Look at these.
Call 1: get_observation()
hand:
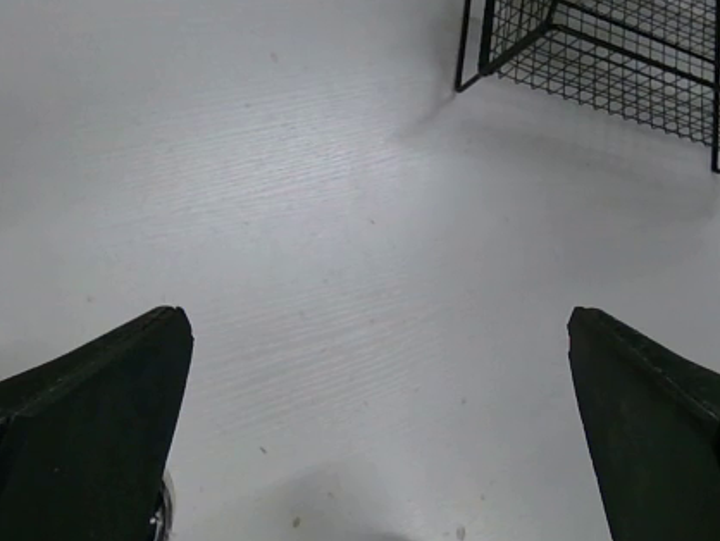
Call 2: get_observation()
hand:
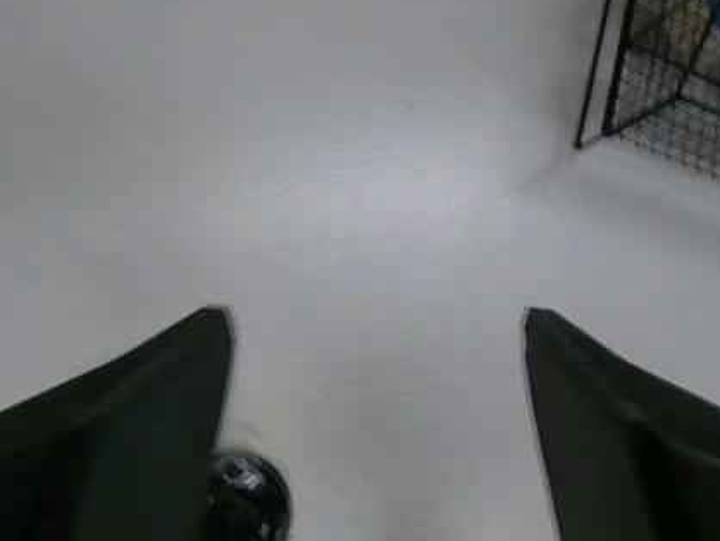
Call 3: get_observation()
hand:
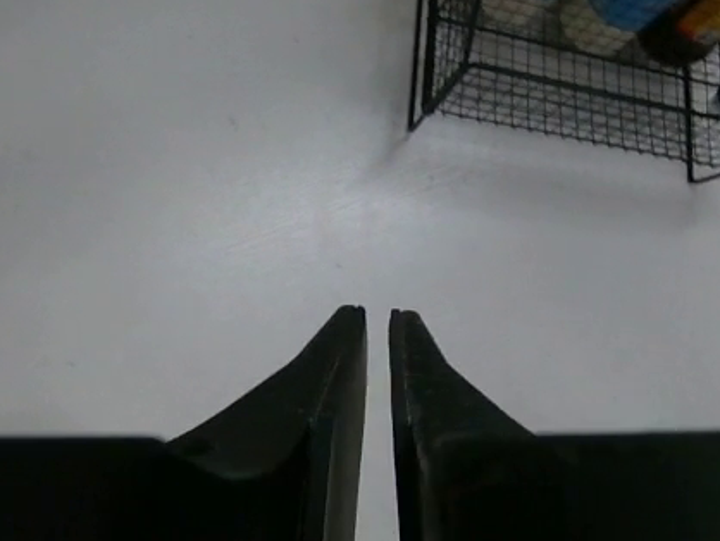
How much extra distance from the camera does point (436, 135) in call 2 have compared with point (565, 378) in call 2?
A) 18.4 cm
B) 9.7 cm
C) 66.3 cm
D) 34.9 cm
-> D) 34.9 cm
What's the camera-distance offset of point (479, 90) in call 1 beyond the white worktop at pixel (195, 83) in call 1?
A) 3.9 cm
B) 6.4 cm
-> B) 6.4 cm
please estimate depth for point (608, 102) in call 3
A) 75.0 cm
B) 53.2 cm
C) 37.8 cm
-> B) 53.2 cm
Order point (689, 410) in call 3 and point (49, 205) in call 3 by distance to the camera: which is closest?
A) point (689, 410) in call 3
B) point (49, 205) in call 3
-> B) point (49, 205) in call 3
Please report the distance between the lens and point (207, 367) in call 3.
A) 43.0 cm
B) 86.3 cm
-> A) 43.0 cm
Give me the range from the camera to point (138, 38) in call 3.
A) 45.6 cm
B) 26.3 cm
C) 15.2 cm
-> A) 45.6 cm
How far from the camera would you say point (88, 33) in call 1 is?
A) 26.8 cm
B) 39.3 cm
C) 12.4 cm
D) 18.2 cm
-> B) 39.3 cm
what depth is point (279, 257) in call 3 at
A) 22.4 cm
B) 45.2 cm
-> B) 45.2 cm
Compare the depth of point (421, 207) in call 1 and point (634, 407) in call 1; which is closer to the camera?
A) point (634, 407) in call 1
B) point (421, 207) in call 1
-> A) point (634, 407) in call 1
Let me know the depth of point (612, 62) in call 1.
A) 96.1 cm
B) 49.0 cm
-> B) 49.0 cm
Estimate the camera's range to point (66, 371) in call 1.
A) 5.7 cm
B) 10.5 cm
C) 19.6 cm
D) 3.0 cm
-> B) 10.5 cm
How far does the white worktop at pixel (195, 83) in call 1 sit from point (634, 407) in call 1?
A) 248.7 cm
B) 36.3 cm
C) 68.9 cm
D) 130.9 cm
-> B) 36.3 cm
